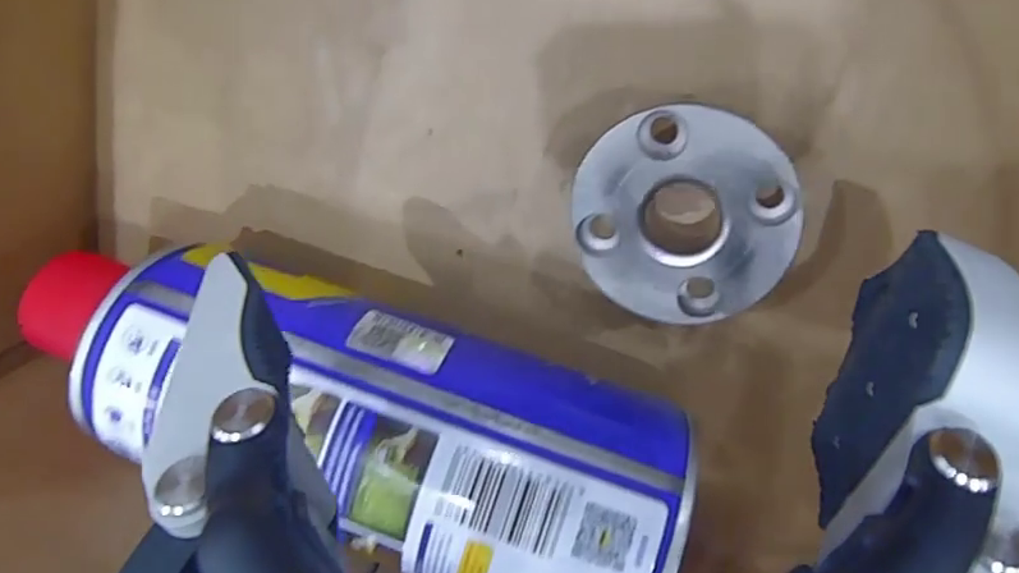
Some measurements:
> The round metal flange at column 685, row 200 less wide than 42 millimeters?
No
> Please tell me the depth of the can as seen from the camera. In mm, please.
Approximately 138 millimeters
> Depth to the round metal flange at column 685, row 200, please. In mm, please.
Approximately 151 millimeters
